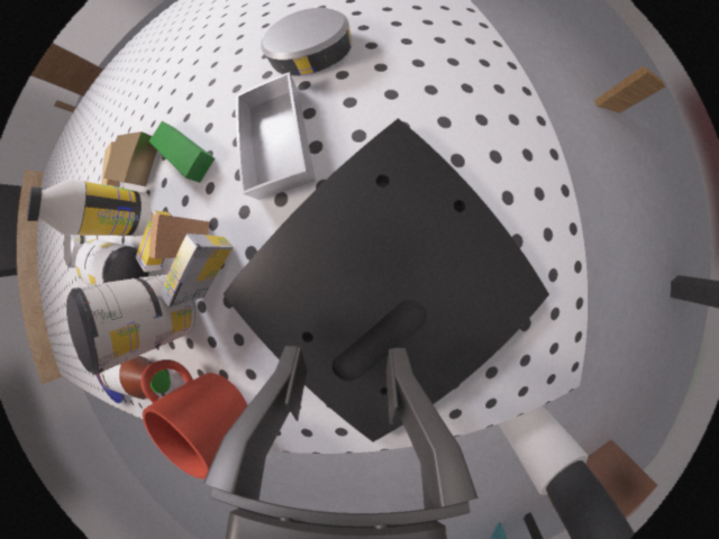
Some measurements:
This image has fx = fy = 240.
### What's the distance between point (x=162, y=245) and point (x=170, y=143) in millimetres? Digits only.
123

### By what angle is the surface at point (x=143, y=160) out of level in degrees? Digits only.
90

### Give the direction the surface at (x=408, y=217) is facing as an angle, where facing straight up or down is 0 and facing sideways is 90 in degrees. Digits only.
0

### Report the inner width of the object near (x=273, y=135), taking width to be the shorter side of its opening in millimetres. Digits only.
48

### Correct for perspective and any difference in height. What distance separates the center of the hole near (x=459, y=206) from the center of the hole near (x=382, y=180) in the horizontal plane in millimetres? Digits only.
55

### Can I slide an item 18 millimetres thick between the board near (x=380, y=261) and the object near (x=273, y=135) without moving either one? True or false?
False.

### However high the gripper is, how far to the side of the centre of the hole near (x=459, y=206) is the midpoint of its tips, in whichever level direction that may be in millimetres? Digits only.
120

